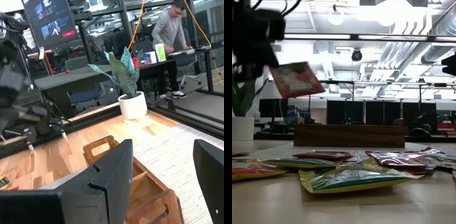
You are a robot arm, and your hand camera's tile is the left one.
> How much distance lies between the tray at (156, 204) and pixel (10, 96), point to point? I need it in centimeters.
34.8 centimetres
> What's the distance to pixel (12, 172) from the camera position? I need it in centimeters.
59.3 centimetres
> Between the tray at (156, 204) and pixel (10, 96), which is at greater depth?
pixel (10, 96)
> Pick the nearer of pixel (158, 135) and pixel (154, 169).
pixel (154, 169)
